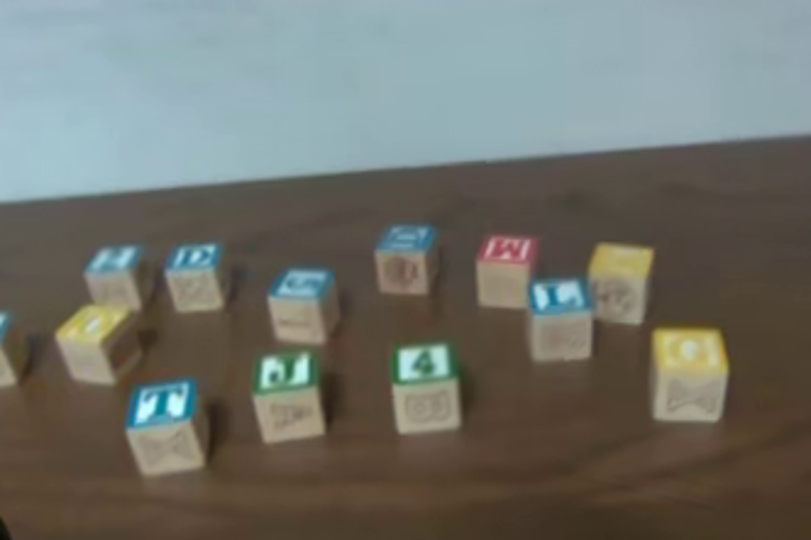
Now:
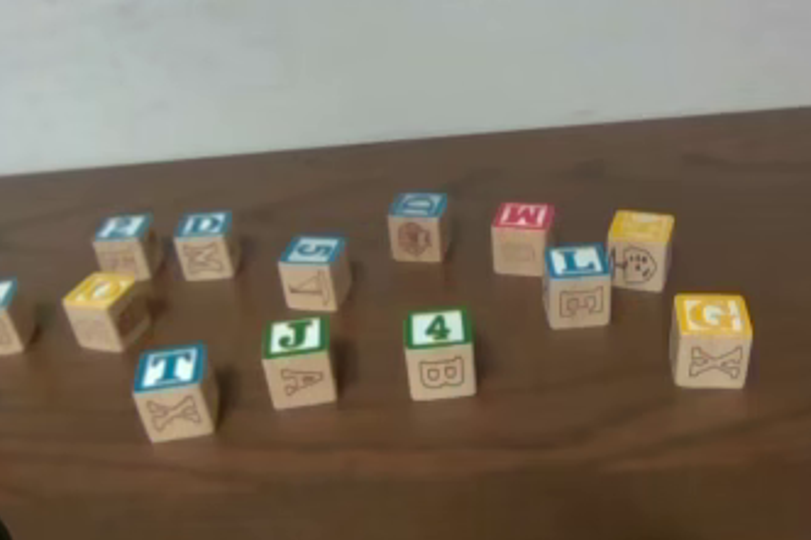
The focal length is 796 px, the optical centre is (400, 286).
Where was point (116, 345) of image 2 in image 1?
[108, 378]
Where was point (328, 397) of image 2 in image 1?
[317, 430]
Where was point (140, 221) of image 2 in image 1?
[131, 252]
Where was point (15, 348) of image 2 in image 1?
[8, 380]
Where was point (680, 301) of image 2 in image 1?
[658, 336]
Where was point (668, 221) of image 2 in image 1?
[647, 255]
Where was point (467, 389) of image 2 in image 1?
[453, 423]
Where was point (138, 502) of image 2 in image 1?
[130, 536]
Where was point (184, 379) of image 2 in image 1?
[176, 415]
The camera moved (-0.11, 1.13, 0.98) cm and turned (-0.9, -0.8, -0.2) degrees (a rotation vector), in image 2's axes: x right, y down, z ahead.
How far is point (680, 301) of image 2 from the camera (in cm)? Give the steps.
In image 1: (658, 336)
Lens distortion: small
Corrected for the turn = (658, 336) rotated by (0.9, 0.8, 0.2) degrees = (670, 325)
Shift in y = 325 - 301 = 24 px
Pixels from centre = 325 - 286 = 39 px
Depth = (focal length * move down - pixels from centre * move ahead) / shift = (796 * 1.13 - 39 * 0.98) / 24 = (899.48 - 38.22) / 24 = 861.26 / 24 = 35.9 cm
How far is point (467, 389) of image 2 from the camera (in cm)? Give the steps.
In image 1: (453, 423)
Lens distortion: small
Corrected for the turn = (453, 423) rotated by (0.9, 0.8, 0.2) degrees = (464, 410)
Shift in y = 410 - 389 = 21 px
Pixels from centre = 410 - 286 = 124 px
Depth = (focal length * move down - pixels from centre * move ahead) / shift = (796 * 1.13 - 124 * 0.98) / 21 = (899.48 - 121.52) / 21 = 777.96 / 21 = 37.0 cm
